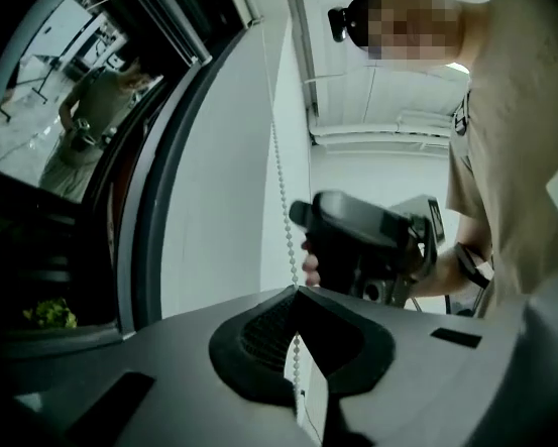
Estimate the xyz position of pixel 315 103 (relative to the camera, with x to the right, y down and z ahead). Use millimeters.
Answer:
(394, -1394, 1438)

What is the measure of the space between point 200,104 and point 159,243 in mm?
395

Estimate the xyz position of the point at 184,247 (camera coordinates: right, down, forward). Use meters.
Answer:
(-0.183, 0.048, 0.273)

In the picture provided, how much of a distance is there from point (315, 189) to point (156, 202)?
1.676 m

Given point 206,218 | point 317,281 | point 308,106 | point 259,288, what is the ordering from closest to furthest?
point 317,281 → point 259,288 → point 206,218 → point 308,106

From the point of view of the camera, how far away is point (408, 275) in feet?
0.413

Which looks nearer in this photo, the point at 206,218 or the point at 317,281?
the point at 317,281

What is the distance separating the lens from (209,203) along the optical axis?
271 millimetres

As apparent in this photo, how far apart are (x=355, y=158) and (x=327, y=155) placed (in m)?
0.371

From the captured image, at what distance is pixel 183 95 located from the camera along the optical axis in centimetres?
32.2

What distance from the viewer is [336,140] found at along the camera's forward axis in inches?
60.19

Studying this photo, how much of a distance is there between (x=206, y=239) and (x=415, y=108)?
238.8 centimetres

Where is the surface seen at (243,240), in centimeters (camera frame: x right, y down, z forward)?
(-5.5, 2.7, 23.8)

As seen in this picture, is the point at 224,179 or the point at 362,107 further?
the point at 362,107

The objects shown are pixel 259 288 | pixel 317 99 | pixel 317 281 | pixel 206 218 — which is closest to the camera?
pixel 317 281

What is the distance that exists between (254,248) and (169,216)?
223 mm

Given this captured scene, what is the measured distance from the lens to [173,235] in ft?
0.946

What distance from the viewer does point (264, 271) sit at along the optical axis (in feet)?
0.776

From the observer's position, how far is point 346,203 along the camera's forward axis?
0.105 meters

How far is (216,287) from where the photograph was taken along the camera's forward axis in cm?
23.9

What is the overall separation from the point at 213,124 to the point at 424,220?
0.440m

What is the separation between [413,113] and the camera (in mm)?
1133

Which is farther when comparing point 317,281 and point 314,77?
point 314,77
